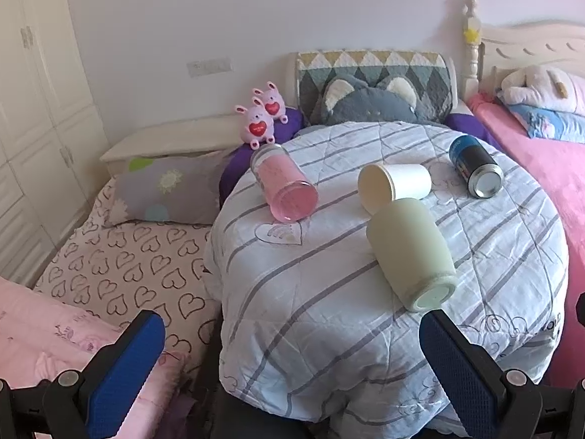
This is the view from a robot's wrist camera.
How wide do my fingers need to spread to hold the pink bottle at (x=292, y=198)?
Measured across, the pink bottle at (x=292, y=198) comes to 58 mm.
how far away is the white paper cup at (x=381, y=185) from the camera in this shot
The white paper cup at (x=381, y=185) appears at a camera distance of 386 mm.
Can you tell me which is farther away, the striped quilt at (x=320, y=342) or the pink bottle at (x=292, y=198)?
Of the two, the striped quilt and the pink bottle at (x=292, y=198), the farther is the pink bottle.
